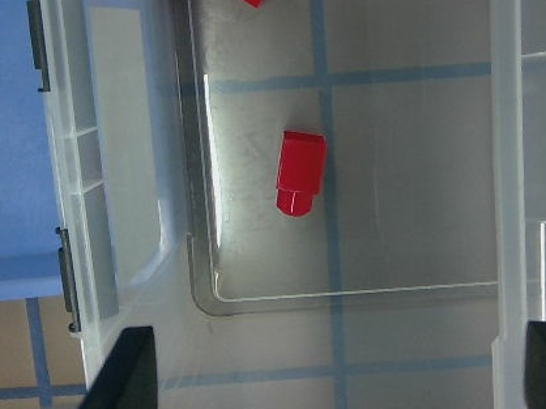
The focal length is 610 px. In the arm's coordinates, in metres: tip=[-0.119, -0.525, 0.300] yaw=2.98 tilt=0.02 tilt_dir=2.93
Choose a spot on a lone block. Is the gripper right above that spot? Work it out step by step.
Lone block: at (299, 174)
Where the gripper would land: (301, 159)
Error right in the image ≈ -0.001 m
Error up in the image ≈ -0.010 m
Image right, in the arm's axes = (cos(yaw), sin(yaw)) = (cos(2.98), sin(2.98)) = (-0.987, 0.161)
Image up, in the arm's axes = (-sin(yaw), cos(yaw)) = (-0.161, -0.987)
Move = error right * image right + error up * image up = -0.001 * (-0.987, 0.161) + (-0.010) * (-0.161, -0.987) = (0.003, 0.010) m
New position = tip + move = (-0.119, -0.525) + (0.003, 0.010) = (-0.116, -0.515) m
Distance to move = sqrt(0.003^2 + 0.010^2) = 0.010 m
Lined up (within 0.02 m)? 0.010 < 0.02, so yes
